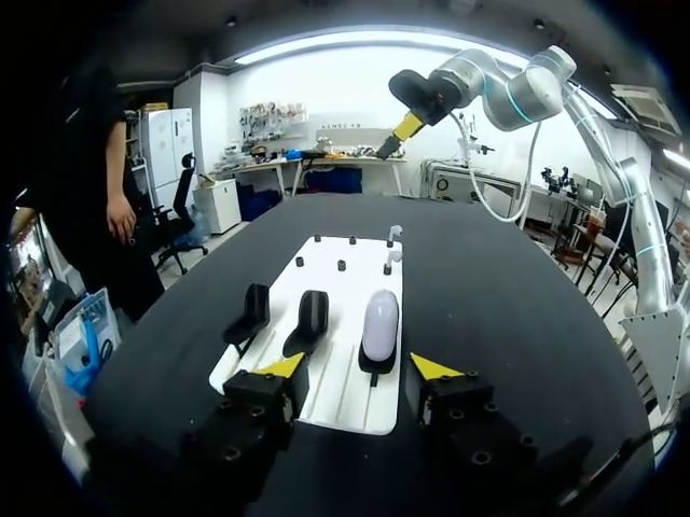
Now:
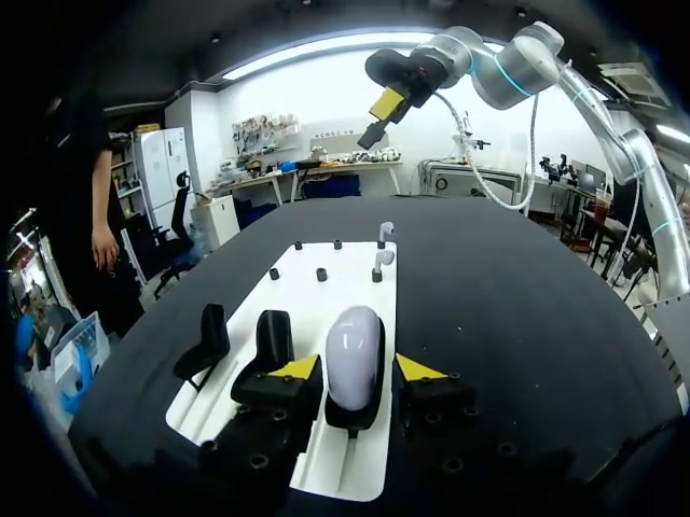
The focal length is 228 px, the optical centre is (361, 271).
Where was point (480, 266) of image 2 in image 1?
[470, 268]
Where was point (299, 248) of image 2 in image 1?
[318, 240]
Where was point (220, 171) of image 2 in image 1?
[224, 154]
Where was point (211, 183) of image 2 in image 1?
[215, 166]
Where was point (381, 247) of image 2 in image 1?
[389, 245]
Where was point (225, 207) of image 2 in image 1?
[228, 190]
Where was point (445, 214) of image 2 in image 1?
[445, 219]
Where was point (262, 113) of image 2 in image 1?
[271, 100]
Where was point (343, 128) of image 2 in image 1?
[350, 121]
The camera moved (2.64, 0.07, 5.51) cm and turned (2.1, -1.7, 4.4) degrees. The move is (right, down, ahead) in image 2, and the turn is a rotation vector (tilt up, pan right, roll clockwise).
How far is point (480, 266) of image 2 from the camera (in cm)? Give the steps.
Same point in image 1: (470, 268)
Lens distortion: too large to triangulate
Estimated depth: about 26.7 cm
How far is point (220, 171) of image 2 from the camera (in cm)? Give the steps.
Same point in image 1: (224, 154)
Lens distortion: too large to triangulate
Estimated depth: about 282.2 cm
